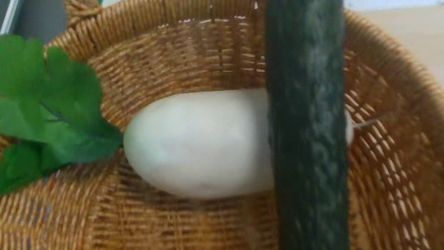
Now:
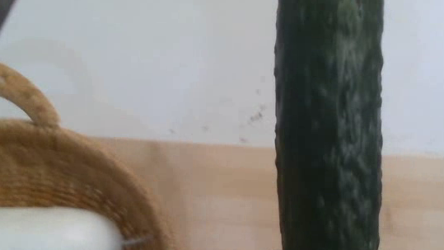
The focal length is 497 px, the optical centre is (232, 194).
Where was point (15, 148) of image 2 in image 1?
[203, 26]
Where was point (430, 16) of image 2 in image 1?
out of view
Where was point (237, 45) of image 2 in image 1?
out of view
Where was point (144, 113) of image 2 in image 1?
out of view
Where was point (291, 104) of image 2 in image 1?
moved
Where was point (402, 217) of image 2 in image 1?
out of view
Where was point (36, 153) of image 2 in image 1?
[228, 28]
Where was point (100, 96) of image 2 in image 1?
out of view
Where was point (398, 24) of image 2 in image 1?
out of view
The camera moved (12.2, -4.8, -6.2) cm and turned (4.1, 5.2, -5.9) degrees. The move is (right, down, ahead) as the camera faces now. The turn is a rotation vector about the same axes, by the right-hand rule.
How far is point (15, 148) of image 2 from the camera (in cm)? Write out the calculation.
Same point in image 1: (203, 26)
Lens distortion: small
Without the rotation = (203, 26) rotated by (-4.1, -5.2, 5.9) degrees = (174, 59)
Disparity in x = 174 − 15 = 159 px
Pixels from centre = 174 − 232 = -58 px
Depth = (focal length × move right − pixels from centre × move ahead) ÷ disparity = (497 × 12.2 − (-58) × (-6.2)) ÷ 159 = (6063.4 − 359.6) ÷ 159 = 5703.8 ÷ 159 = 35.9 cm
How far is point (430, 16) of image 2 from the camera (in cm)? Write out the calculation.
Same point in image 1: out of view, so can't triangulate
Depth ≈ 46.1 cm
